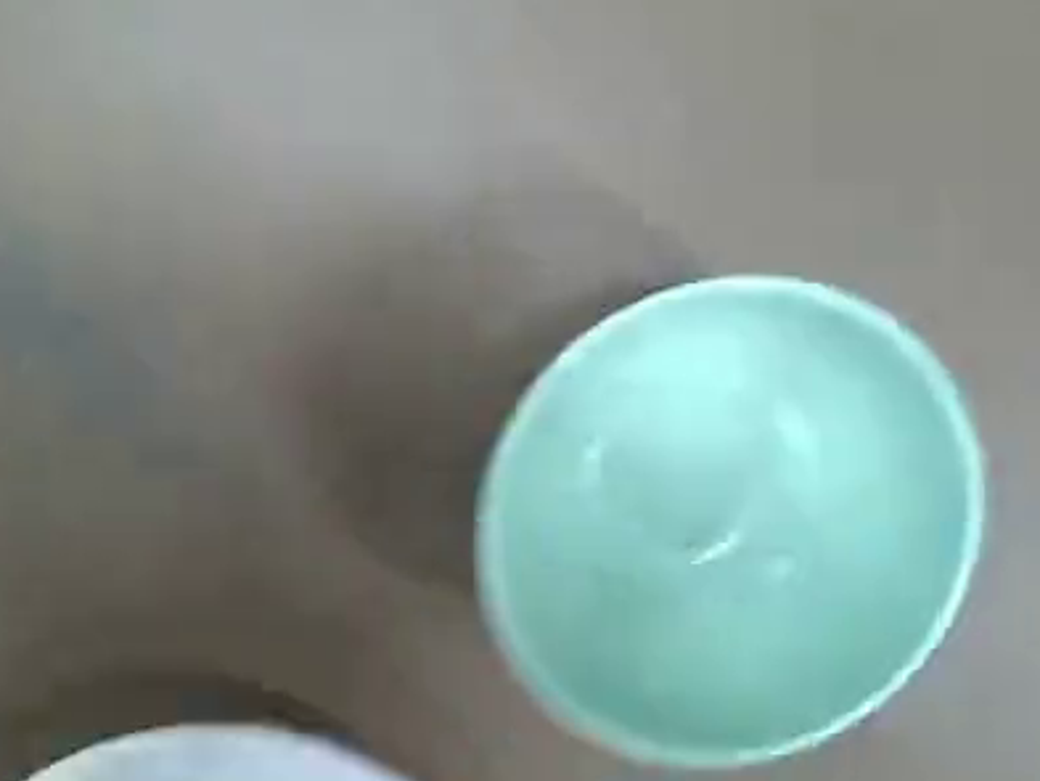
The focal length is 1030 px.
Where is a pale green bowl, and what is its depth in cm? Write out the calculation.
Location: (734, 493)
Opposite edges: (480, 522), (983, 522)
Apparent span = 983 - 480 = 503 px
Actual span: about 12.9 cm
Distance = focal length * actual span / apparent span = 1030 * 12.9 / 503 = 26.4 cm
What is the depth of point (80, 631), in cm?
30.2
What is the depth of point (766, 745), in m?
0.26
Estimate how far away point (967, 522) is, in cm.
26.2
